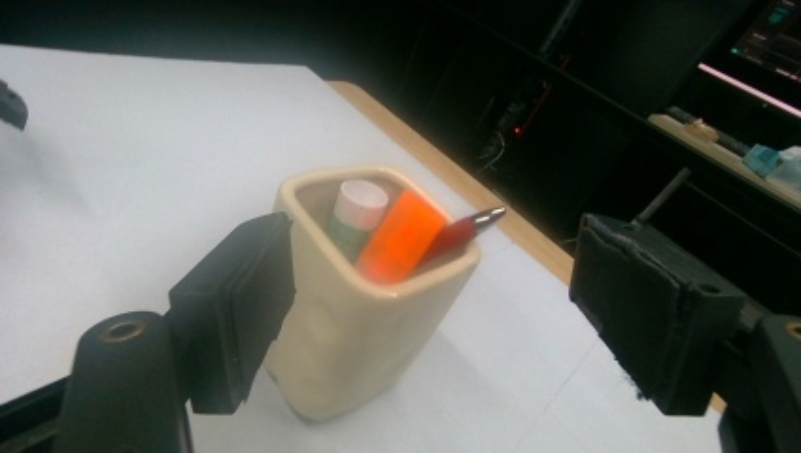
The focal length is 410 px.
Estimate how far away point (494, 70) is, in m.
1.512
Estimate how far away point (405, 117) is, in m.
1.531
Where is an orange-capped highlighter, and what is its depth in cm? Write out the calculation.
Location: (412, 223)
Endpoints: (379, 226), (421, 256)
Apparent size = √((421 - 379)² + (256 - 226)²) = 52 px
Physical size ≈ 2.4 cm
Distance from the camera = focal length × physical size / apparent size = 410 × 2.4 / 52 = 18.9 cm
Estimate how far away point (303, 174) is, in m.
0.193
